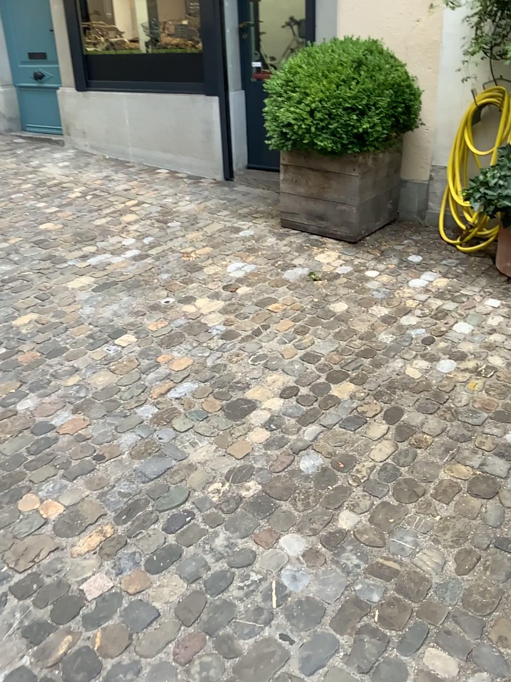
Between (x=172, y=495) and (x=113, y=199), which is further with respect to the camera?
(x=113, y=199)

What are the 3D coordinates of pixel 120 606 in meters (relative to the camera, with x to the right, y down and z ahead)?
(-0.36, 0.70, 1.77)

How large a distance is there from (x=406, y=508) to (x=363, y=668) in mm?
583

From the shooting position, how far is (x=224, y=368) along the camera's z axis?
2818mm

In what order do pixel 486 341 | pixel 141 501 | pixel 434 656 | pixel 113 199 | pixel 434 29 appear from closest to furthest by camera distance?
pixel 434 656, pixel 141 501, pixel 486 341, pixel 434 29, pixel 113 199

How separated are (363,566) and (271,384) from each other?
0.98m

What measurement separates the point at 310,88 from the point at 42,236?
6.44ft

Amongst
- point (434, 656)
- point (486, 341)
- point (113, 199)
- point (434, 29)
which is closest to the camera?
point (434, 656)

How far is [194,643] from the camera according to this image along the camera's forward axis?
5.48 ft

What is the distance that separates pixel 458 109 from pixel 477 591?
3.16 m

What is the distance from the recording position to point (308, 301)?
11.1ft

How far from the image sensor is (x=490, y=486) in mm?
2151

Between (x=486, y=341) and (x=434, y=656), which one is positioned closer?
(x=434, y=656)

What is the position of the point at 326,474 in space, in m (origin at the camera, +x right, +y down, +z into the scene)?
(0.24, 0.45, 2.23)

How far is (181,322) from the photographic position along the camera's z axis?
3194 mm

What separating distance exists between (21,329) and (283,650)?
2096 mm

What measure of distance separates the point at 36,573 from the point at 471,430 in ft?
5.06

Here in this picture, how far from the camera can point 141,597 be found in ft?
5.89

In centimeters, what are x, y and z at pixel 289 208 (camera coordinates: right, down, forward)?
(23, -88, 435)

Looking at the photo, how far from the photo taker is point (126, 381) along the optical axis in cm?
274

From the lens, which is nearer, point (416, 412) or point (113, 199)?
point (416, 412)

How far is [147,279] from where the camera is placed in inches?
144

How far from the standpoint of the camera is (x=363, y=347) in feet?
9.78
